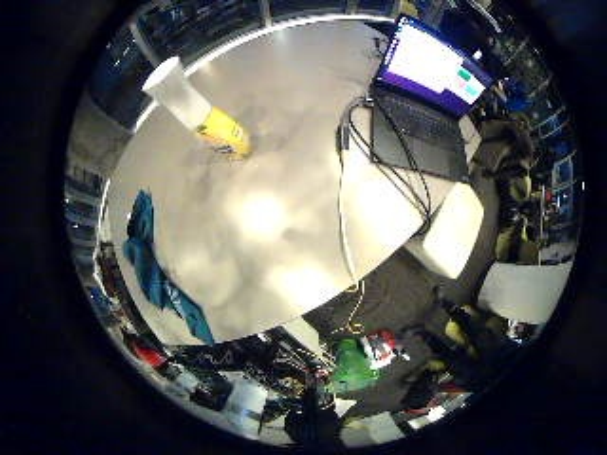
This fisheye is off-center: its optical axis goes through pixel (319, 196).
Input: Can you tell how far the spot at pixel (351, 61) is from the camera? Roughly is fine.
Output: 15 inches, roughly.
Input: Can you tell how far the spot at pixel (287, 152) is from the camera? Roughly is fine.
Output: 12 inches, roughly.
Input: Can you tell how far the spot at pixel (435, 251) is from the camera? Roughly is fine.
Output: 25 inches, roughly.
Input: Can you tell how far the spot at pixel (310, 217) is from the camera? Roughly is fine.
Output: 11 inches, roughly.
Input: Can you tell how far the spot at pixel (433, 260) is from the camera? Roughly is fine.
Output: 26 inches, roughly.
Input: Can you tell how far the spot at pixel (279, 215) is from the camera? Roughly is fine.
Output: 11 inches, roughly.
